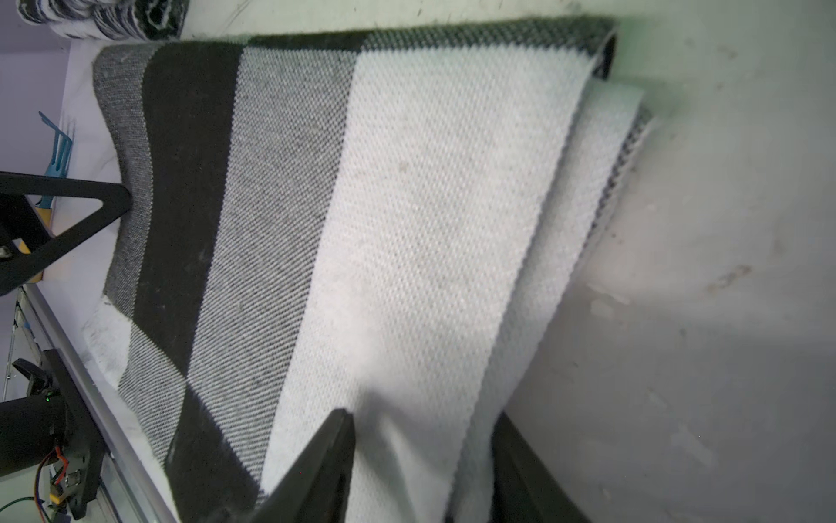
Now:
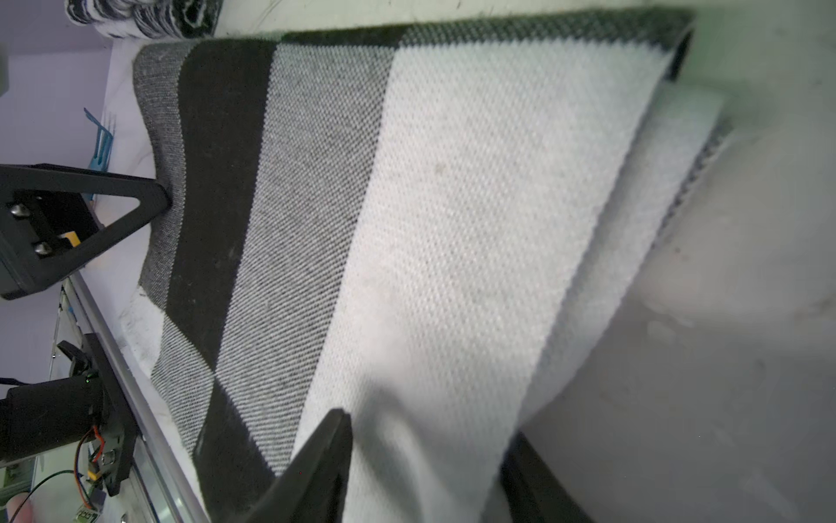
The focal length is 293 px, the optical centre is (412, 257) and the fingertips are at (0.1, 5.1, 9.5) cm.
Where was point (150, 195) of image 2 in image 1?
[114, 196]
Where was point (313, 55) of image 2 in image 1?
[280, 58]
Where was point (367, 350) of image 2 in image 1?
[339, 343]
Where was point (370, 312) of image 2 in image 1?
[342, 305]
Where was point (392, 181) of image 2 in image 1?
[357, 178]
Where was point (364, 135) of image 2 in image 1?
[330, 135]
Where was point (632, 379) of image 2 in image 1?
[580, 354]
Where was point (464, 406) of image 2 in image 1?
[435, 381]
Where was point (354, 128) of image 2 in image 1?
[321, 129]
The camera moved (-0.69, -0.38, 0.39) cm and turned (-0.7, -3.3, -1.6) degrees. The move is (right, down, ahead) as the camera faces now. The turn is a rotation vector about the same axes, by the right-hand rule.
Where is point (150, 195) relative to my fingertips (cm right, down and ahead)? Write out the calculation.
Match in image 1: (114, 196)
Lens distortion: small
Without the rotation = (114, 196) rotated by (0.7, 3.3, 1.6) degrees = (147, 188)
Disparity in y = 188 - 195 = -7 px, too small to triangulate
Estimated depth ~ 20.1 cm
Right of the camera ~ -18.0 cm
Down from the camera ~ -4.0 cm
From the fingertips = (right, down, depth) - fingertips = (-18.0, -4.0, 20.1) - (0.1, 5.1, 9.5) = (-18.1, -9.1, 10.6) cm
Would closing now pinch that exact spot? no
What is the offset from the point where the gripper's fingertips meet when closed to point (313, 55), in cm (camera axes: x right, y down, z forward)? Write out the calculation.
Match in image 1: (280, 58)
Lens distortion: small, but non-square pixels can throw off triangulation
Estimated depth ~ 11.9 cm
Right of the camera ~ -4.0 cm
Down from the camera ~ -7.7 cm
From the fingertips = (right, down, depth) - fingertips = (-4.0, -7.7, 11.9) - (0.1, 5.1, 9.5) = (-4.1, -12.8, 2.4) cm
Would closing now pinch that exact spot? no
